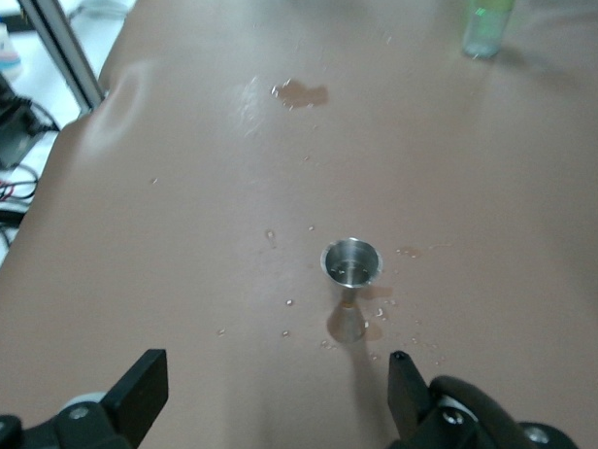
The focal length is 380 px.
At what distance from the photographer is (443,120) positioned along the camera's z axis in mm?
626

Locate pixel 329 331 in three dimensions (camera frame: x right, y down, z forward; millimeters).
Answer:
(32, 113, 395)

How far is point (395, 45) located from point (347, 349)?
0.695 metres

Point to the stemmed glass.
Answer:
[352,268]

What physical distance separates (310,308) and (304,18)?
799 mm

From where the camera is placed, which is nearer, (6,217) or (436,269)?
(436,269)

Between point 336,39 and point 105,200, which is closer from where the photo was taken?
point 105,200

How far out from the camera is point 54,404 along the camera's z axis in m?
0.362

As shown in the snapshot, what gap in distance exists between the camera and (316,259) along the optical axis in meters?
0.457

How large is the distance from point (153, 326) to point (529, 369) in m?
0.387

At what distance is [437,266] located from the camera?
44.0cm

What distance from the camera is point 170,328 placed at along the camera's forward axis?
1.341 feet

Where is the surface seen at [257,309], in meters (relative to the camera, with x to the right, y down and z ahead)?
(-0.046, 0.094, 0.417)

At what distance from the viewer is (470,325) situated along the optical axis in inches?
15.35

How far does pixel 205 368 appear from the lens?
377 mm

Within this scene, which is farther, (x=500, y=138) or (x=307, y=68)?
(x=307, y=68)

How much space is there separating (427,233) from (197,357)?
0.307 meters

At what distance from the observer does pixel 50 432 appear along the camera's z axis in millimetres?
100
